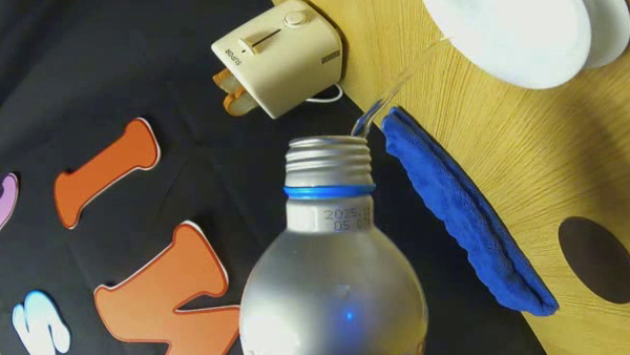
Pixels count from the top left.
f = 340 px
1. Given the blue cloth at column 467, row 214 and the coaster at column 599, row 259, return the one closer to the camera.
The coaster
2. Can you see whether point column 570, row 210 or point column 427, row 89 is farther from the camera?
Point column 427, row 89
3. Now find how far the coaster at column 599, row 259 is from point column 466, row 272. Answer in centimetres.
~28.9 cm
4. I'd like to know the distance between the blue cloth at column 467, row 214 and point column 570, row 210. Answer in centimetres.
~14.6 cm
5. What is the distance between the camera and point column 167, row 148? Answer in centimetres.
~64.9 cm
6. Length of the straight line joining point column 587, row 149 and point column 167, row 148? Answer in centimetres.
~67.9 cm
